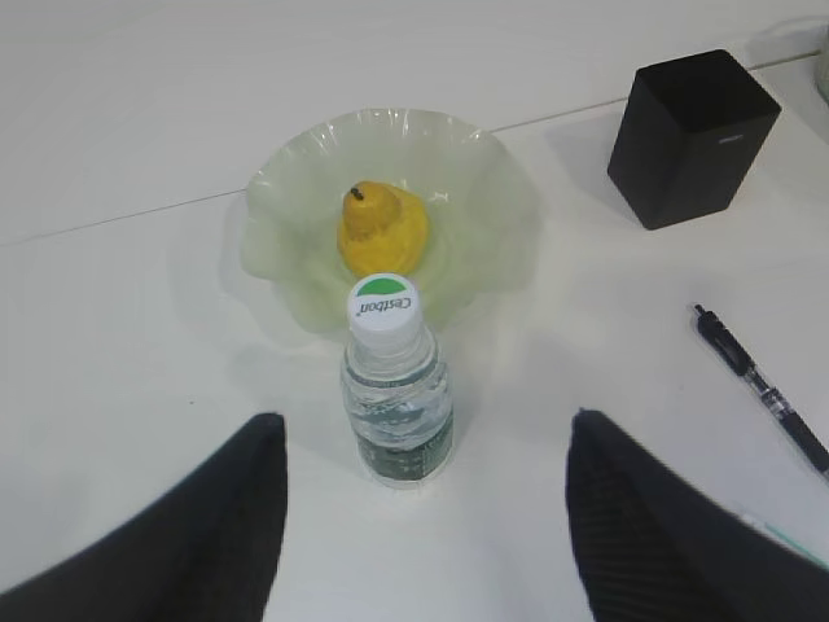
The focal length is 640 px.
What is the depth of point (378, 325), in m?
0.26
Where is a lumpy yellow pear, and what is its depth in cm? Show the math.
Location: (384, 226)
Edges: (338, 229), (428, 229)
Size in pixels = 428 - 338 = 90 px
Real size: about 6.5 cm
Depth = focal length * real size / size in pixels = 640 * 6.5 / 90 = 46.2 cm
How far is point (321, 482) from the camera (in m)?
0.41
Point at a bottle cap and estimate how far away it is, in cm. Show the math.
Location: (384, 303)
Edges: (379, 273), (390, 352)
Size in pixels = sqrt((390 - 379)^2 + (352 - 273)^2) = 80 px
Real size: about 3.4 cm
Depth = focal length * real size / size in pixels = 640 * 3.4 / 80 = 27.2 cm
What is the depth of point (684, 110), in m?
0.44
